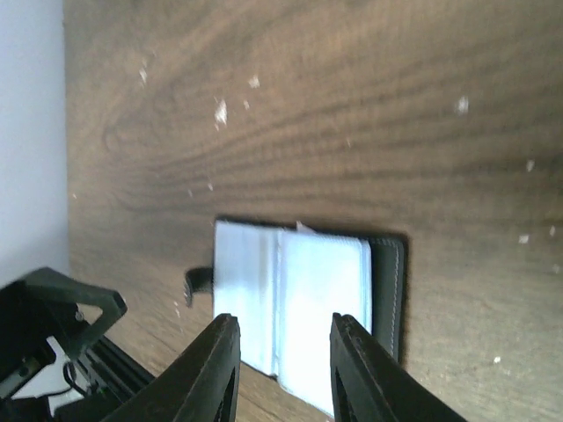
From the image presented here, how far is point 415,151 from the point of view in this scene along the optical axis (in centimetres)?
15.6

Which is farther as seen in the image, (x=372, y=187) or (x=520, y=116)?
(x=372, y=187)

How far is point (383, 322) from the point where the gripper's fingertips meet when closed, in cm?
8.3

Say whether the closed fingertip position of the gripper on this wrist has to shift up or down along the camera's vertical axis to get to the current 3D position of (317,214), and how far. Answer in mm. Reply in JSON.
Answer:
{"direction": "up", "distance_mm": 33}

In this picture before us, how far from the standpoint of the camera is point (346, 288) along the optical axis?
0.556ft

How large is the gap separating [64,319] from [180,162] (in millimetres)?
156

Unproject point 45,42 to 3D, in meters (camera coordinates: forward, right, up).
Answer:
(0.654, -0.451, 0.324)

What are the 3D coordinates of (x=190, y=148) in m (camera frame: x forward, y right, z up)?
(0.301, -0.078, 0.055)

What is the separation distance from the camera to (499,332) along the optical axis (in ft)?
0.438

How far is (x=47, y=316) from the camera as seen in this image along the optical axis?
0.731ft

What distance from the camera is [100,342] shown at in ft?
1.661

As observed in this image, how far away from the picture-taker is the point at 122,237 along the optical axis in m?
0.427

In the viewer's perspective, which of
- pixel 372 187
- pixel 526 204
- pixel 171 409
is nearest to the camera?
pixel 171 409

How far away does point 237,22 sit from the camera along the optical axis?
24.9 cm

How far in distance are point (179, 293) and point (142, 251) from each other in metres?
0.089

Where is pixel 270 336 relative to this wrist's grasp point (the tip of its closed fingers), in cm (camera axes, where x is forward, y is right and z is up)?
(12.5, -0.8, -4.6)

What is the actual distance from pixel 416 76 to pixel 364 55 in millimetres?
32

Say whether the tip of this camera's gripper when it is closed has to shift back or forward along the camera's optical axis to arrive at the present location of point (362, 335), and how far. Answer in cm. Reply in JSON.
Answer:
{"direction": "back", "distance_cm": 1.8}

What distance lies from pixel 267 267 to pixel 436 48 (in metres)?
0.149

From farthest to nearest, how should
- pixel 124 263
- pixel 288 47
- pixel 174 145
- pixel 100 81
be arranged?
1. pixel 100 81
2. pixel 124 263
3. pixel 174 145
4. pixel 288 47

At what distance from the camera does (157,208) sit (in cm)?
35.3

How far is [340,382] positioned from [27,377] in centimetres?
23.9

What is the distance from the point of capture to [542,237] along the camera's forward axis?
0.404 ft

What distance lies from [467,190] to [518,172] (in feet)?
0.062

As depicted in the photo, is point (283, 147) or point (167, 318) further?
point (167, 318)

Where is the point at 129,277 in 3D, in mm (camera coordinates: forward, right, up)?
(413, -182, -80)

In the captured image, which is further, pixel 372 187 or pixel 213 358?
pixel 372 187
